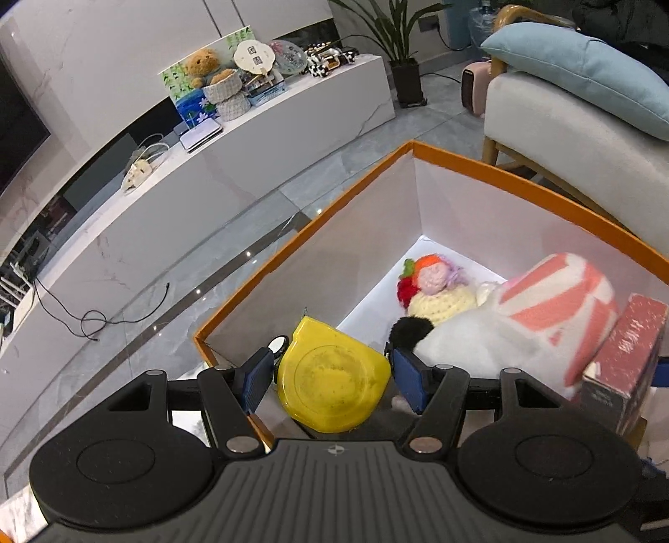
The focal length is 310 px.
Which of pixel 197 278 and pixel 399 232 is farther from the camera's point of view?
pixel 197 278

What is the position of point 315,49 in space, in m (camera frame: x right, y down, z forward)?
(-0.075, -0.922, 1.001)

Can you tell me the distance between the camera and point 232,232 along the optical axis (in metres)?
1.089

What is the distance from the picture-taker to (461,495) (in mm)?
43

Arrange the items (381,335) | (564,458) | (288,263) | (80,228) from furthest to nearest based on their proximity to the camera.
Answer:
(80,228)
(381,335)
(288,263)
(564,458)

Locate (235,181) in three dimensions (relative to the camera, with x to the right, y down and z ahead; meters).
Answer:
(-0.356, -0.349, 1.043)

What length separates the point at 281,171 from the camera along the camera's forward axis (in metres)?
1.122

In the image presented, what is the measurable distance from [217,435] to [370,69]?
1.317 m

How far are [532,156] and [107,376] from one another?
1439 mm

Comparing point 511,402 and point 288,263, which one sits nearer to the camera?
point 511,402

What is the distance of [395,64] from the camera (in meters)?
1.134

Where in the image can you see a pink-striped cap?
(556, 301)

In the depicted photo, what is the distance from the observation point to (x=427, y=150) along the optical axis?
0.220m

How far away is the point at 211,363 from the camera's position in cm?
15.6

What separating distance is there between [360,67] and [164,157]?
2.700 feet

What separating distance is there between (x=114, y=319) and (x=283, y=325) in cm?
118.5

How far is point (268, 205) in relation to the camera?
111.7 cm

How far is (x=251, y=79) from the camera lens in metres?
0.948
